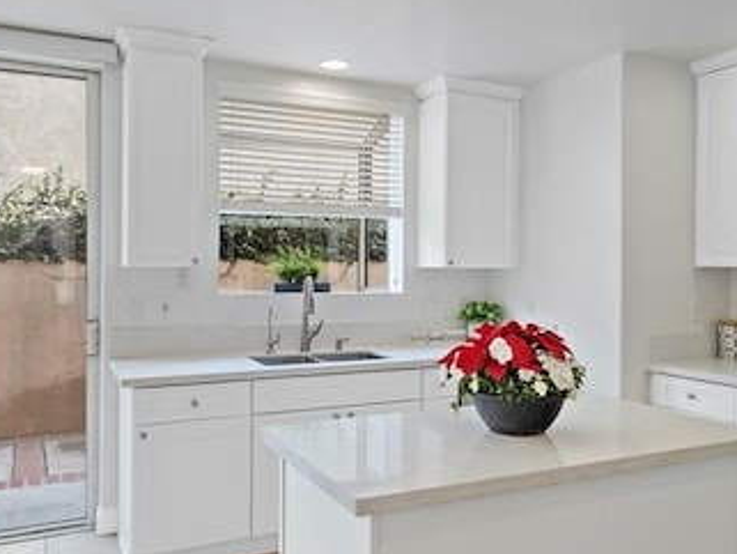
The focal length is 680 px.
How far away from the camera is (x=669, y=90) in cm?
370

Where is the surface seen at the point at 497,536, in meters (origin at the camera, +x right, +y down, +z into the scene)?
(0.30, 0.61, 1.57)

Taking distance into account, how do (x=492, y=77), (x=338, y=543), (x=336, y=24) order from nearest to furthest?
(x=338, y=543), (x=336, y=24), (x=492, y=77)

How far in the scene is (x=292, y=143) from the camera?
4109 millimetres

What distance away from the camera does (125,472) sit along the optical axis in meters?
3.29

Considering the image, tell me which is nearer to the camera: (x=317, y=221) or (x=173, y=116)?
(x=173, y=116)

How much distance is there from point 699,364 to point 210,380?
8.35 ft

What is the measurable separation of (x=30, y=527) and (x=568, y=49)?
379 cm

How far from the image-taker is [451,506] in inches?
60.0

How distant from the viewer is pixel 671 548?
178 centimetres

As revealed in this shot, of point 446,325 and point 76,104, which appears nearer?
point 76,104

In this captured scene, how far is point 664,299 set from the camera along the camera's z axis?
3665 mm

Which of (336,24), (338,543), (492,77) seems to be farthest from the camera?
(492,77)

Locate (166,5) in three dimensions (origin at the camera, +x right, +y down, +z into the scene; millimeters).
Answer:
(-895, -1198, 3045)

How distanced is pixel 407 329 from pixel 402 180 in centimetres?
96

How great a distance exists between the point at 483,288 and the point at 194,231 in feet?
6.66

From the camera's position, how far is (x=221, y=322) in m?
3.89

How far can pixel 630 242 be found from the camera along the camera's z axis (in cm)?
356

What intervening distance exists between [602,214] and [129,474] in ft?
9.00

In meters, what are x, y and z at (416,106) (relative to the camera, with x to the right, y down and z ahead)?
(0.31, -1.09, 4.40)

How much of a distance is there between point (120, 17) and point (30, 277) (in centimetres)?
141

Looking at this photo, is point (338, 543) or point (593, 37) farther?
point (593, 37)

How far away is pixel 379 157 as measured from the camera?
4.41 m
